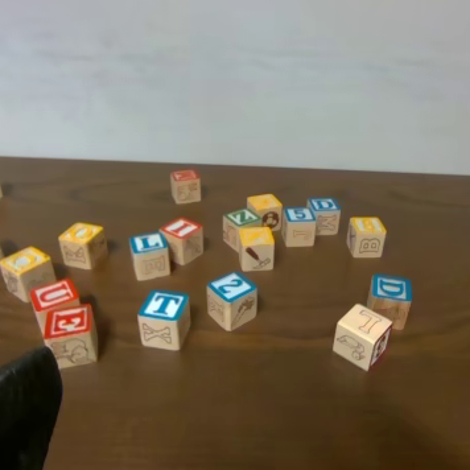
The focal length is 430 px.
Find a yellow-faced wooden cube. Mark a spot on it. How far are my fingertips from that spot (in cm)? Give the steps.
Where the fingertips would meet: pixel (269, 388), depth: about 9.5 cm
Yellow-faced wooden cube: pixel (27, 267), depth: about 34.5 cm
Forward = object depth - fingertip depth = 34.5 - 9.5 = 25.0 cm
Right of the fingertips: about -19.7 cm
Down from the fingertips: about -0.5 cm
Total distance = sqrt(forward^2 + right^2 + down^2) = sqrt(25.0^2 + (-19.7)^2 + (-0.5)^2) = 31.8 cm
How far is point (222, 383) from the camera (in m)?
0.30
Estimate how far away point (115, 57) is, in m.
0.55
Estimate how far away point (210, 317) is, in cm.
35.1
